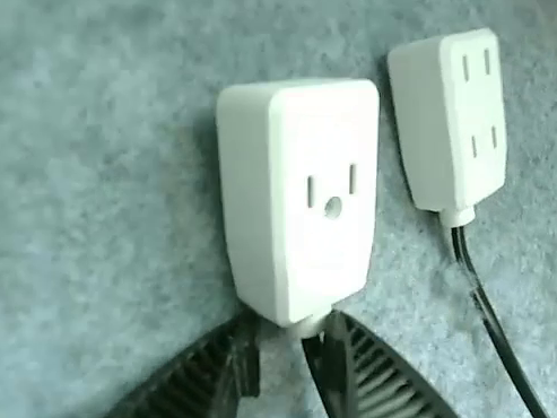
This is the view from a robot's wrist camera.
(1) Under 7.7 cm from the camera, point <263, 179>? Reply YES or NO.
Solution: NO
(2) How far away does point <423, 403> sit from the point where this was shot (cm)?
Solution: 9.3 cm
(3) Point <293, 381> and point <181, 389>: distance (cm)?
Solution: 5.7 cm
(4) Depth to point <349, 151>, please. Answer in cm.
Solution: 12.3 cm
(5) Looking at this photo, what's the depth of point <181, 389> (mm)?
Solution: 99 mm
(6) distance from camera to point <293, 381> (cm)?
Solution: 14.8 cm
